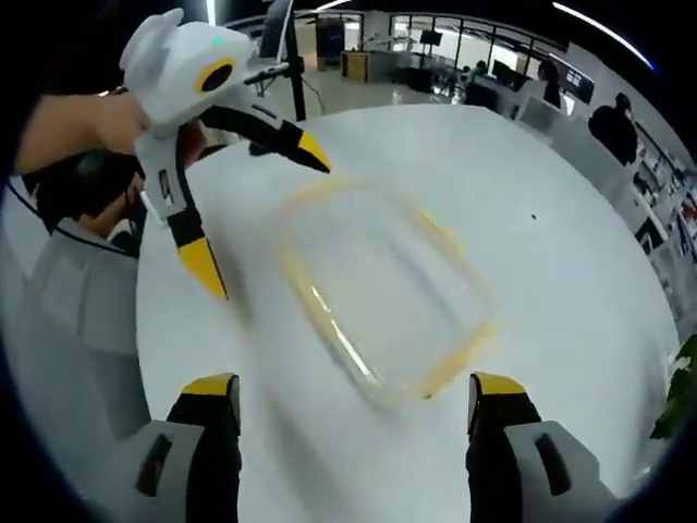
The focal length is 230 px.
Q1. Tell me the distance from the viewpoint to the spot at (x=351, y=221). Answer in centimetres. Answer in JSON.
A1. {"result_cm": 27.6}

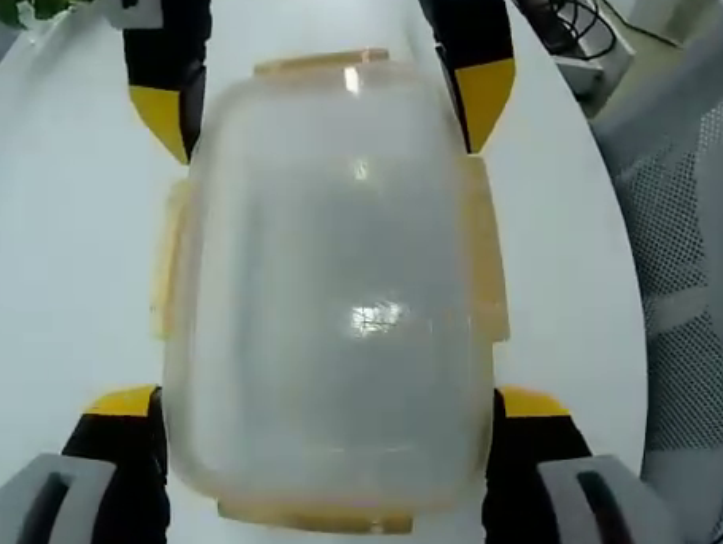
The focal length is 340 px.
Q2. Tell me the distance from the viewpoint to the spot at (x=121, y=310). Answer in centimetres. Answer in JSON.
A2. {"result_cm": 18.8}

